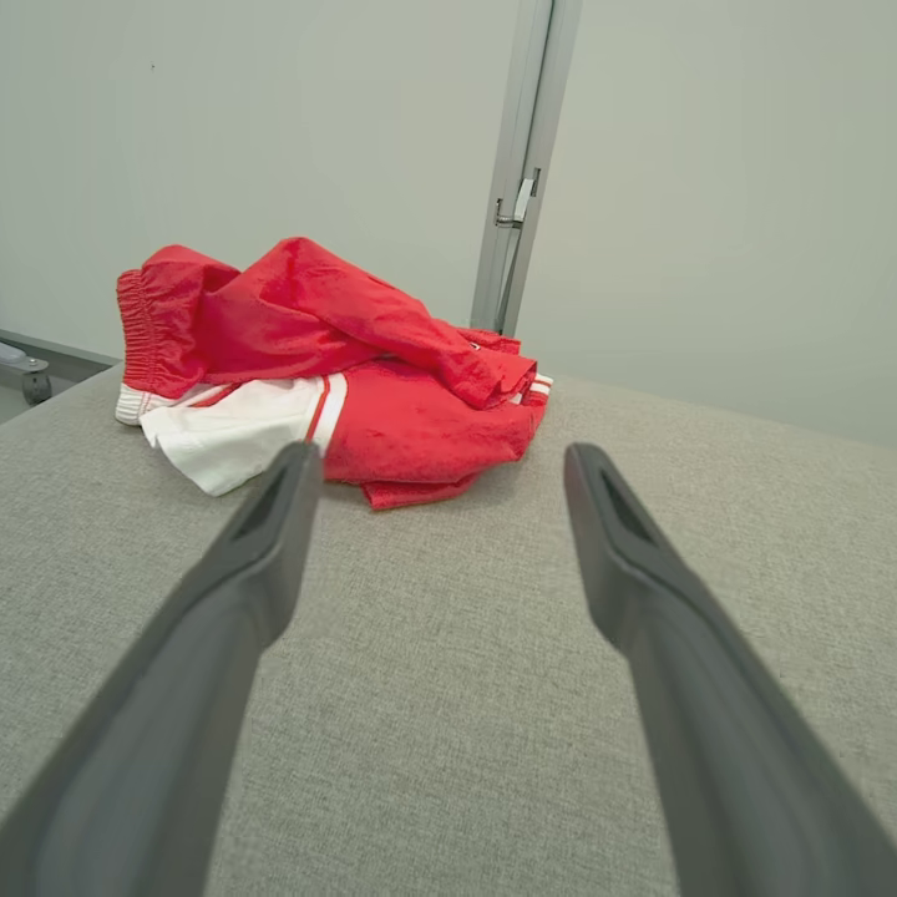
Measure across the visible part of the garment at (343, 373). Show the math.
Actual size ≈ 27.7 cm
Endpoints: (127, 355), (549, 392)
Size in the image = √((549 − 127)² + (392 − 355)²) = 424 px
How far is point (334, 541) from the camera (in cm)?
29.8
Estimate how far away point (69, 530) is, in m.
0.30
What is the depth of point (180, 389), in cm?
36.9
